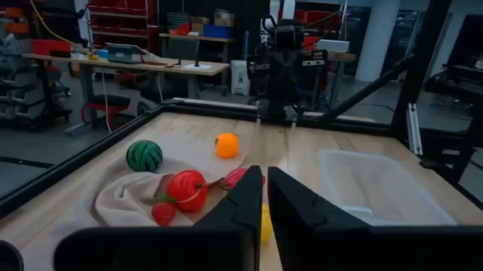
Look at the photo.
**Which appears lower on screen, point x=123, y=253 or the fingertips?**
point x=123, y=253

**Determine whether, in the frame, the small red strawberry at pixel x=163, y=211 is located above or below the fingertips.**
below

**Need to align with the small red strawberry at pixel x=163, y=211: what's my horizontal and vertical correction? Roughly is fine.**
5 inches to the left; 6 inches down

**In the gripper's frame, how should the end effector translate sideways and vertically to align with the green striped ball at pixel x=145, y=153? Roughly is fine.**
7 inches to the left; 5 inches down

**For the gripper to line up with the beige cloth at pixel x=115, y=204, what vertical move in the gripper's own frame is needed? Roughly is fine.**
6 inches down

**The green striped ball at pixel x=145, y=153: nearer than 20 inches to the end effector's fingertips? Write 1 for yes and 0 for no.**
1

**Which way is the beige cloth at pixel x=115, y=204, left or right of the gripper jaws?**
left

